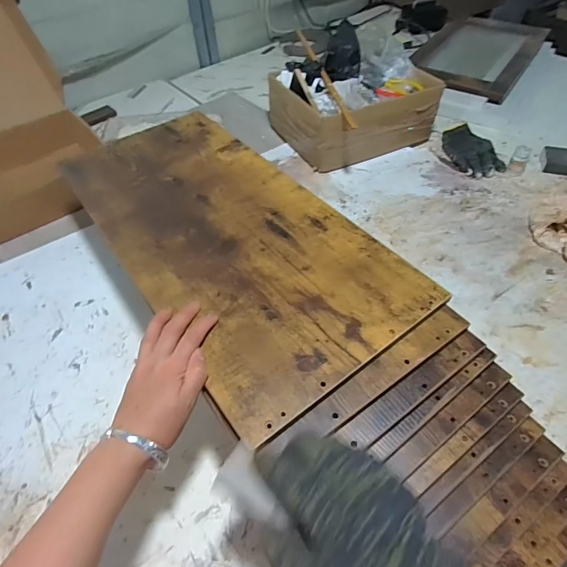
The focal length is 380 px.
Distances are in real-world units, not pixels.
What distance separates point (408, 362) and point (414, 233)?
38.7 cm

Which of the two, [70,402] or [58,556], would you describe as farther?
[70,402]

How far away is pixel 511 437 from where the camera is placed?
40.9 centimetres

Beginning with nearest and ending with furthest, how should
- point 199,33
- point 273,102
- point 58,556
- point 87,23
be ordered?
1. point 58,556
2. point 273,102
3. point 87,23
4. point 199,33

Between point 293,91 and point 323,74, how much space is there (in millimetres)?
91

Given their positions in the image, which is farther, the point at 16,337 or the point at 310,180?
the point at 310,180

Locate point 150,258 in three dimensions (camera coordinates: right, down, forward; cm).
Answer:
(-16.7, -3.2, 48.4)

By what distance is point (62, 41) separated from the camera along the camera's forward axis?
101.2cm

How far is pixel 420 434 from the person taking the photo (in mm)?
380

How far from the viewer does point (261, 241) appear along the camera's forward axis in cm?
50.0

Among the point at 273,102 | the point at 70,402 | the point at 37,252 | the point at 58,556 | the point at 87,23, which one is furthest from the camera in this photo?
the point at 87,23

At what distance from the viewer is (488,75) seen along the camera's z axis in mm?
1053

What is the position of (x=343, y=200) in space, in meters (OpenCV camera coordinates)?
(0.122, -0.170, 0.782)

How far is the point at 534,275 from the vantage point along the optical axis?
25.18 inches

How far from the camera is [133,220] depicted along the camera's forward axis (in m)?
0.535

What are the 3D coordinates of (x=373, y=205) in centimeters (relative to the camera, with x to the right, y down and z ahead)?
(18.0, -15.6, 77.1)

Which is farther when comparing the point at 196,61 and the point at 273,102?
the point at 196,61

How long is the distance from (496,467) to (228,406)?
28.5cm

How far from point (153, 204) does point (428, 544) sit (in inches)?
20.00

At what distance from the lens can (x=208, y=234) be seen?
0.508 metres

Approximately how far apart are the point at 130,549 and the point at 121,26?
1.236m

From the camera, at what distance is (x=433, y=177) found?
2.719ft

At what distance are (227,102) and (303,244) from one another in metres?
0.791
